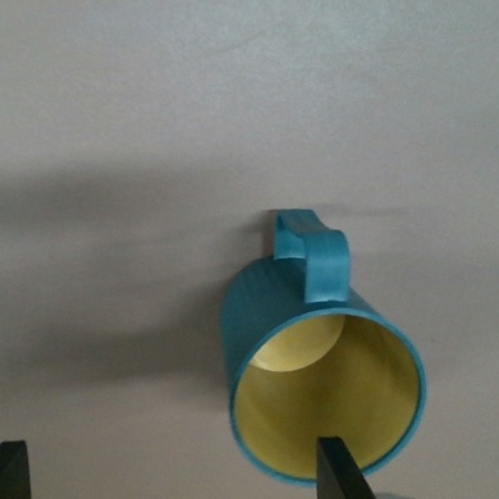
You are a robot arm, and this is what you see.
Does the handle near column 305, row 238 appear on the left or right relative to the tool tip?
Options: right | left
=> right
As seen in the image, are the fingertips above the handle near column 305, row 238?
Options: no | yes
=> no
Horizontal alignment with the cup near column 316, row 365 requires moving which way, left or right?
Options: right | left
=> right
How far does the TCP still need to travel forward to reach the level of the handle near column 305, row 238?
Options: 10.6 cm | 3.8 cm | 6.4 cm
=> 3.8 cm
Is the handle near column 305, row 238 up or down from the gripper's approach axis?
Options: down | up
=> up
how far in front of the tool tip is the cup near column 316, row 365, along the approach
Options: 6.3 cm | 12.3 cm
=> 12.3 cm
